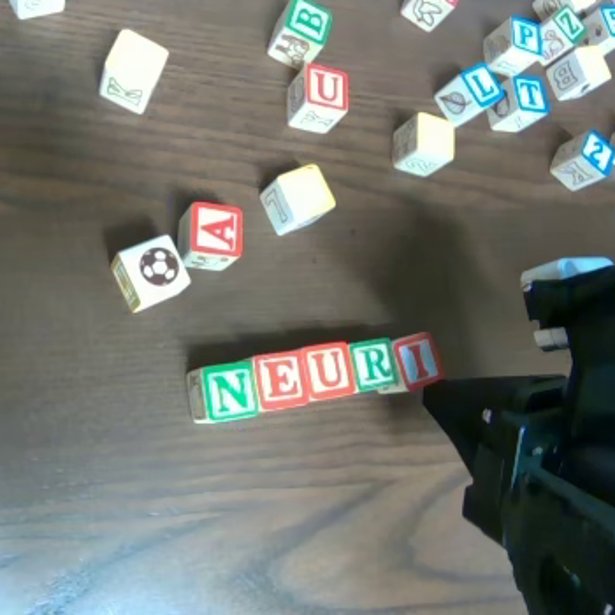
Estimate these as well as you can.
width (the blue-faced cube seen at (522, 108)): 3.7 cm.
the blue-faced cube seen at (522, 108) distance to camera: 42.5 cm.
